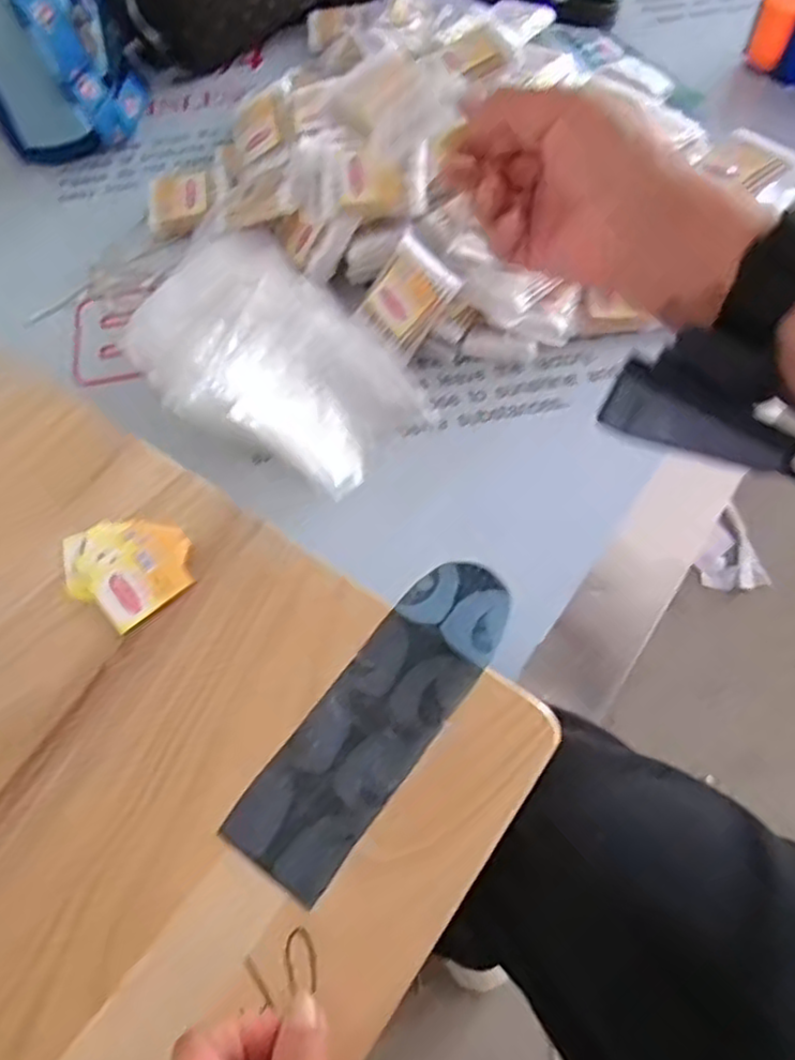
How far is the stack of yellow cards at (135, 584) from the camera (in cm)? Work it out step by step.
Opposite edges: (64, 576), (192, 576)
True size ≈ 7.5 cm
Size in the image = 192 - 64 = 128 px
Focal length ≈ 740 px
Distance from the camera = focal length × true size / size in the image = 740 × 7.5 / 128 = 43.4 cm
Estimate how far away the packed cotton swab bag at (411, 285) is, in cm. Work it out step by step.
Opposite edges: (408, 226), (404, 361)
True size ≈ 9.7 cm
Size in the image = √((408 - 404)² + (361 - 226)²) = 135 px
Distance from the camera = focal length × true size / size in the image = 740 × 9.7 / 135 = 53.2 cm
